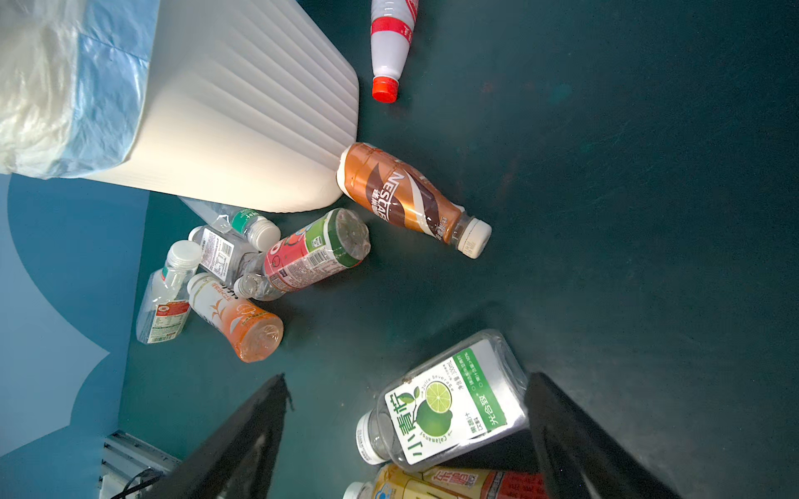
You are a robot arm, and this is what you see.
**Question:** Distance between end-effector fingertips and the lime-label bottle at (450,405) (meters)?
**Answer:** 0.156

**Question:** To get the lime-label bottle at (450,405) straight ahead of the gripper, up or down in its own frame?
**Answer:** down

